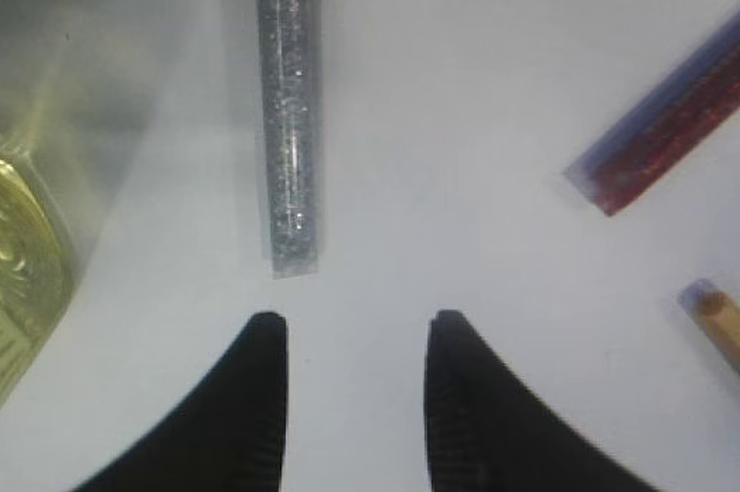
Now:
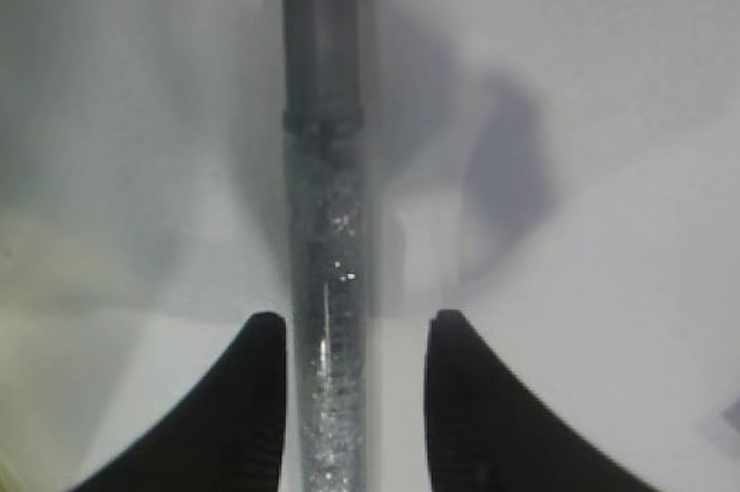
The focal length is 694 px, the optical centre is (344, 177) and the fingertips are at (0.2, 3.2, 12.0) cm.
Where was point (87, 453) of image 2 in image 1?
[112, 206]
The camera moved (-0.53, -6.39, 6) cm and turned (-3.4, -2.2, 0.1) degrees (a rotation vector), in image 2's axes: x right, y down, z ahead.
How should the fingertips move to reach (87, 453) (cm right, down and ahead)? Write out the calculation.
In image 1: (112, 206)
Lens distortion: small
With the camera's turn undone = (112, 206) rotated by (3.4, 2.2, -0.1) degrees = (141, 165)
Shift in y = 165 − 453 = -288 px
Pixels from centre = 165 − 177 = -12 px
Depth = (focal length × move down − pixels from centre × move ahead) / shift = (694 × (-6.39) − (-12) × 6) / (-288) = (-4434.66 − (-72)) / (-288) = -4362.66 / (-288) = 15.1 cm
Right of the camera = (x − centre x) × depth / focal length = (87 − 344) × 15.1 / 694 = -5.6 cm
Down from the camera = (y − centre y) × depth / focal length = (453 − 177) × 15.1 / 694 = 6.0 cm
Offset = (right, down, depth) − fingertips = (-5.6, 6.0, 15.1) − (0.2, 3.2, 12.0) = (-5.8, 2.8, 3.1) cm
Between the fingers? no
